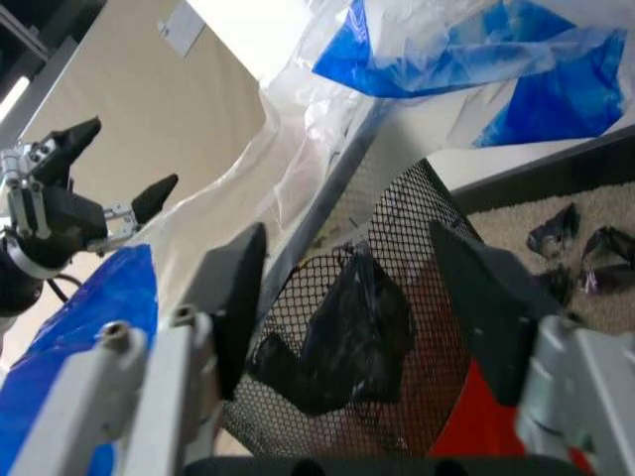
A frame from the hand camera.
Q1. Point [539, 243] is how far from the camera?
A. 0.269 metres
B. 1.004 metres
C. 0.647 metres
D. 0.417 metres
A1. D

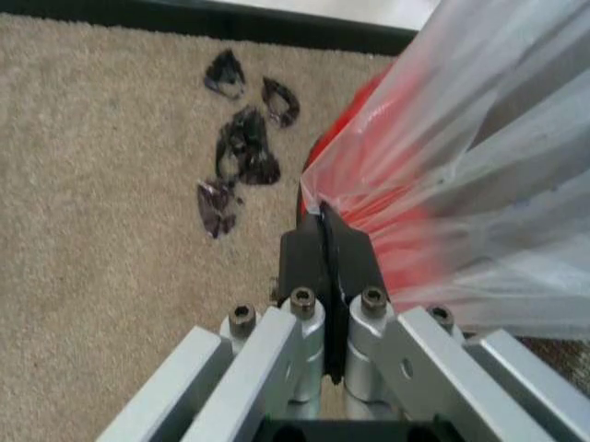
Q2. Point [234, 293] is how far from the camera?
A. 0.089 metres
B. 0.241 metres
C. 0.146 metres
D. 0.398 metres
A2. D

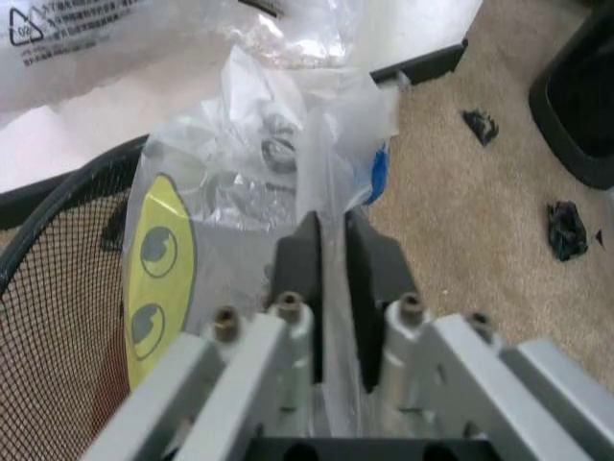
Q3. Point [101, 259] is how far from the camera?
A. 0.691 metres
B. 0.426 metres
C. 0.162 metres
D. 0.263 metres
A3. B

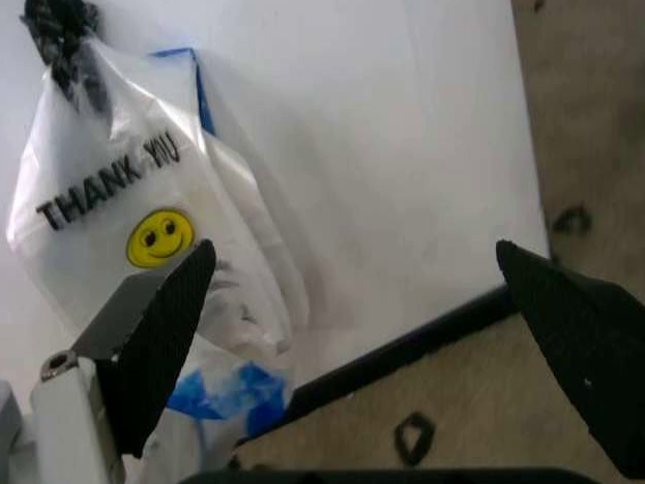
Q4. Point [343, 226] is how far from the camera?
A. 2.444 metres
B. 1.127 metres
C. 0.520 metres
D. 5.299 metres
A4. C

